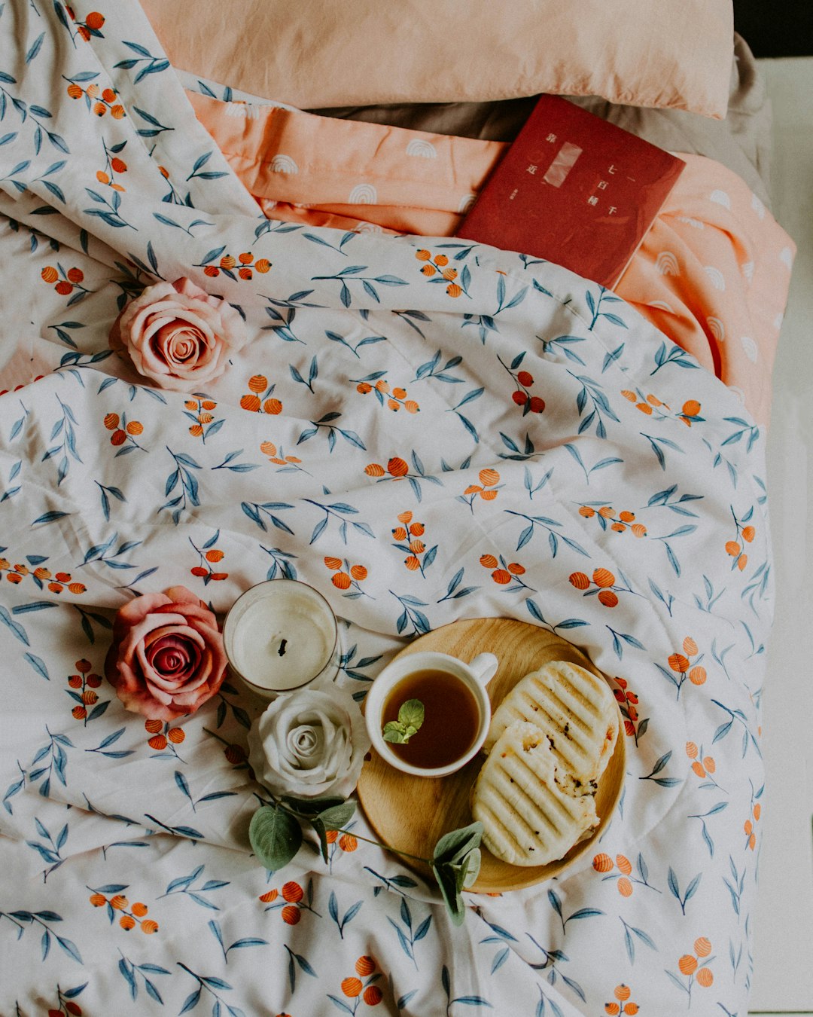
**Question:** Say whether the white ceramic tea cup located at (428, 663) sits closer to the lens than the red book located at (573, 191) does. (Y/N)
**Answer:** Y.

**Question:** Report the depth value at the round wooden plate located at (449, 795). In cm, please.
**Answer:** The camera is 87.2 cm from the round wooden plate located at (449, 795).

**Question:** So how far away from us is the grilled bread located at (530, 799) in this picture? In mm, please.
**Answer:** The depth is 844 mm.

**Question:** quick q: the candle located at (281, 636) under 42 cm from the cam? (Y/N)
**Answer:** N.

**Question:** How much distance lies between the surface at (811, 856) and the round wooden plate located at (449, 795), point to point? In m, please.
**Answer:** Close to 0.366 m.

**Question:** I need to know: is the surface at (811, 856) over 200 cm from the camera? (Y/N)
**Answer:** N.

